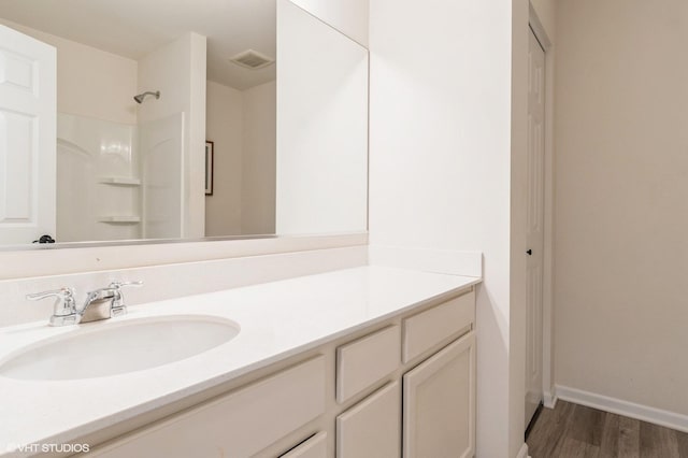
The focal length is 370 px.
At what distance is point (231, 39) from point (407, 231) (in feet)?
3.41

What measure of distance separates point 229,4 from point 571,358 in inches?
98.7

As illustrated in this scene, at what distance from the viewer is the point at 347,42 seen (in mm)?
1748

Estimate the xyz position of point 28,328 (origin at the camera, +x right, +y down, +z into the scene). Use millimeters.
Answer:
(-677, 213, 796)

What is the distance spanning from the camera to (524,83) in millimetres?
1544

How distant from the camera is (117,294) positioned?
896mm

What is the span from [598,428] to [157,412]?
7.31ft

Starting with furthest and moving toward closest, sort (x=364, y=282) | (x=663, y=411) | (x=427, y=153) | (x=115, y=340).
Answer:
1. (x=663, y=411)
2. (x=427, y=153)
3. (x=364, y=282)
4. (x=115, y=340)

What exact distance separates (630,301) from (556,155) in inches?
35.9

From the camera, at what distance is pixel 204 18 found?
1.23 m

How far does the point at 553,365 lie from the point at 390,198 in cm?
147

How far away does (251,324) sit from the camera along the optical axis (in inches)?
33.0

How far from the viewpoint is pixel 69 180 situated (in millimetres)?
934

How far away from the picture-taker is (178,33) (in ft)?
3.79

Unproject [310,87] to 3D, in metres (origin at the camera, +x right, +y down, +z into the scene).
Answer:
(-0.15, -0.62, 1.63)

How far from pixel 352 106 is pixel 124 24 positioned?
1012 millimetres

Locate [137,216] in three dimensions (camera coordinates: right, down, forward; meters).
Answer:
(-0.59, -0.04, 1.05)

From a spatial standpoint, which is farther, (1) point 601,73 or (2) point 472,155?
(1) point 601,73

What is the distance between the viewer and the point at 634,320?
6.64ft

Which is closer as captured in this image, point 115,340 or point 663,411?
point 115,340

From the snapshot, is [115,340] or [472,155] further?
[472,155]

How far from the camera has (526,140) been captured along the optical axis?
5.24 ft

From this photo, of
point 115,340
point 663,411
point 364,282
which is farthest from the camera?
point 663,411
